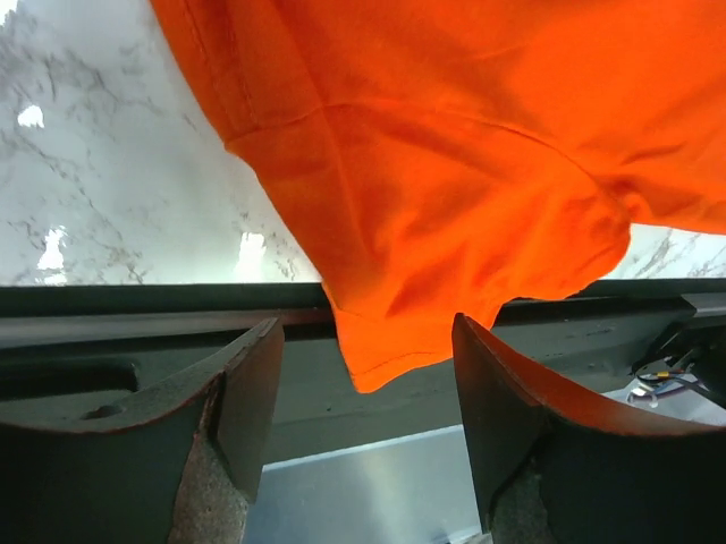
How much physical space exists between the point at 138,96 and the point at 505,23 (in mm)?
110

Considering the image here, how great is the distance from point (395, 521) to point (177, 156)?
444 mm

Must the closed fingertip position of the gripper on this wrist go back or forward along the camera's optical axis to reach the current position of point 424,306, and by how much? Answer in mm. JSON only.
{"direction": "forward", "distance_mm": 48}

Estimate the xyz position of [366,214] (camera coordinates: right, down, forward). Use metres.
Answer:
(-0.001, -0.021, 0.157)

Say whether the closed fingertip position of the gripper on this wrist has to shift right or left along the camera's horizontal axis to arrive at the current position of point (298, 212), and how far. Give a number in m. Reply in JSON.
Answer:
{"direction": "left", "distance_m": 0.020}

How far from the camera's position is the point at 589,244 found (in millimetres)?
215

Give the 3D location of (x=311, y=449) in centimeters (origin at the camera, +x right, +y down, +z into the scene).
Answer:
(-3.7, 11.3, 28.5)

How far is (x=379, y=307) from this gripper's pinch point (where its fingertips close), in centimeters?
2.7

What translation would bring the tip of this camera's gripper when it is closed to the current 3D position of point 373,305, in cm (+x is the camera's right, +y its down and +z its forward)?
(0.3, -0.6, 2.4)

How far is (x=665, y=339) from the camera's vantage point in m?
0.39

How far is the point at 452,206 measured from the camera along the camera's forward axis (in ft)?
0.58

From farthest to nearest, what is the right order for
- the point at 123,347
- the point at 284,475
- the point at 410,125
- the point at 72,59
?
1. the point at 284,475
2. the point at 123,347
3. the point at 410,125
4. the point at 72,59

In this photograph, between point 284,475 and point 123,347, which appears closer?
point 123,347

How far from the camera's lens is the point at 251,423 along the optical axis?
0.354ft

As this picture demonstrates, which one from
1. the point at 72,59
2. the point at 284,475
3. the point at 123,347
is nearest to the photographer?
the point at 72,59

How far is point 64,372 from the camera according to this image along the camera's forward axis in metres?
0.17

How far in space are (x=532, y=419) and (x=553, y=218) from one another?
15.4 centimetres

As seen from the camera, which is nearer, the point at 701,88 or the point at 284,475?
the point at 701,88

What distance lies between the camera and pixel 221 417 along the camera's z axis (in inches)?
3.43

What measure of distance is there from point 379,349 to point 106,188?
0.481ft

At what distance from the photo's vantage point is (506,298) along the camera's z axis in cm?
23.6

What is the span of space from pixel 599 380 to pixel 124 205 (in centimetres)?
40.7

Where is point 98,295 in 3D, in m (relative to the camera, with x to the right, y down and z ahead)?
(-0.097, 0.008, 0.157)

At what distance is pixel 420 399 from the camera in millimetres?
296

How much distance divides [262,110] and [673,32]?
15.6cm

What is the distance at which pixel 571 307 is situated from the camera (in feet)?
1.01
